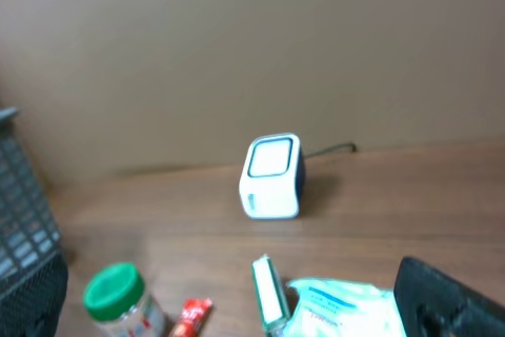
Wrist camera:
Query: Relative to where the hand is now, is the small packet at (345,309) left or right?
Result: Right.
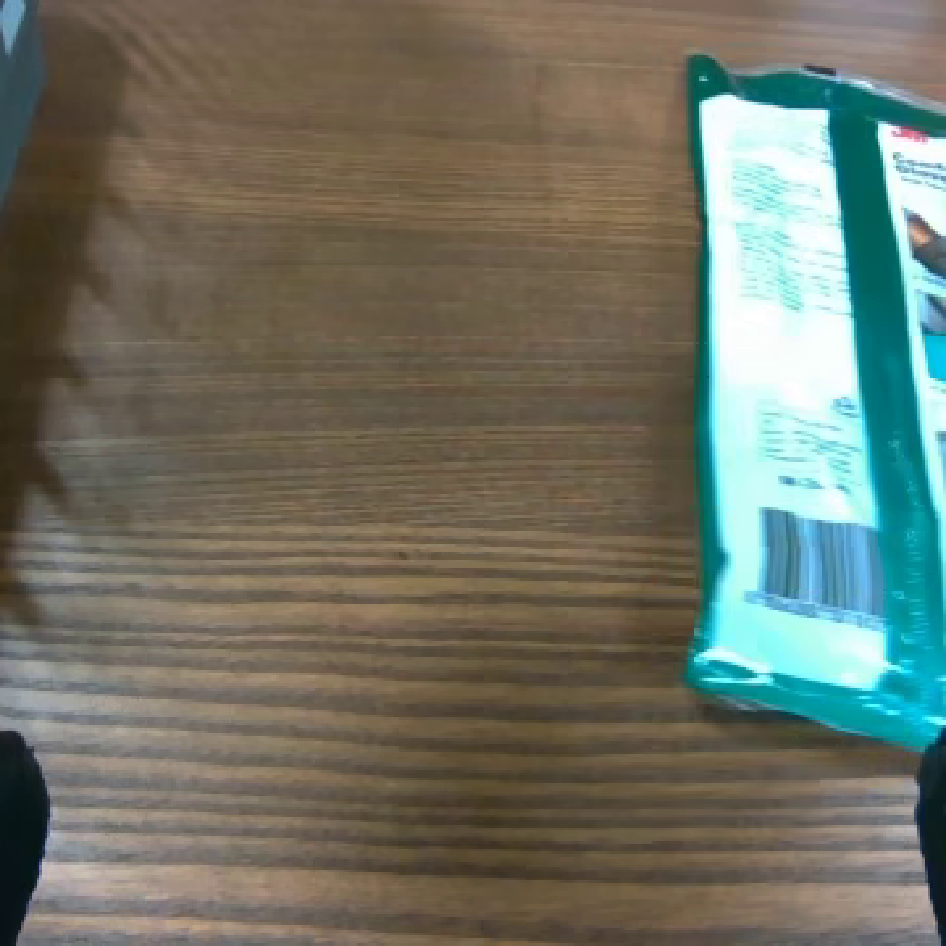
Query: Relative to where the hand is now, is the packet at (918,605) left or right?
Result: Right.
